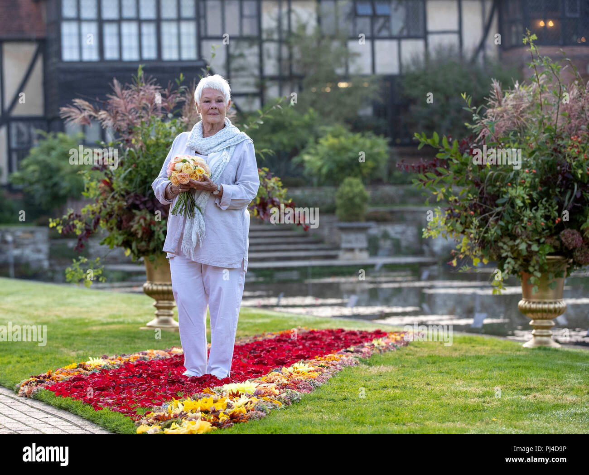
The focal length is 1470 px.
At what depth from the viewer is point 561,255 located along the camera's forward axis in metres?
13.2

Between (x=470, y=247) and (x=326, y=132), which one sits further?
(x=326, y=132)

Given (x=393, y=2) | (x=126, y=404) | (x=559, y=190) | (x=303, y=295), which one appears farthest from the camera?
(x=393, y=2)

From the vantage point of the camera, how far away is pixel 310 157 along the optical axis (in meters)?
48.2

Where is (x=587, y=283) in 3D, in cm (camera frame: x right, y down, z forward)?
(637, 99, 3197)

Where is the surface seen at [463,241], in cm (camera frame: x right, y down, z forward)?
(158, 4, 1378)

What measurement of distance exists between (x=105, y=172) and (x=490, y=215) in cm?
415

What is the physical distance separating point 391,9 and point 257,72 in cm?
678

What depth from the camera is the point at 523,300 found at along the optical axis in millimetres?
13984

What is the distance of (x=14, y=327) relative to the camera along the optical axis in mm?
16297

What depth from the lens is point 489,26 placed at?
207ft

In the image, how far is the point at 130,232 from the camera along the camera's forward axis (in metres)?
15.0

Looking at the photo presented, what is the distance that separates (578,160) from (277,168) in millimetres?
44295

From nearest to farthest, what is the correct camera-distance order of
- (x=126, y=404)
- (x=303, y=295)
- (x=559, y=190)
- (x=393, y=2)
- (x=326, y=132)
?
1. (x=126, y=404)
2. (x=559, y=190)
3. (x=303, y=295)
4. (x=326, y=132)
5. (x=393, y=2)

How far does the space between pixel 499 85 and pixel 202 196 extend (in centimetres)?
451

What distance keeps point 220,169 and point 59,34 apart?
4822 centimetres

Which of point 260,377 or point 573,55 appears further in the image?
point 573,55

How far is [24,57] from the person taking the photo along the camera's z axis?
60000 millimetres

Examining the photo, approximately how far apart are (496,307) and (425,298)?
292 centimetres

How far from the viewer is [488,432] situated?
7.55 m

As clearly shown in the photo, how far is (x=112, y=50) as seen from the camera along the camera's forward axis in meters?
57.2

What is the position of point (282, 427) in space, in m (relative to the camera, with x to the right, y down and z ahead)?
(-0.06, 1.02, 7.87)

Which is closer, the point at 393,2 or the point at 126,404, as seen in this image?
the point at 126,404
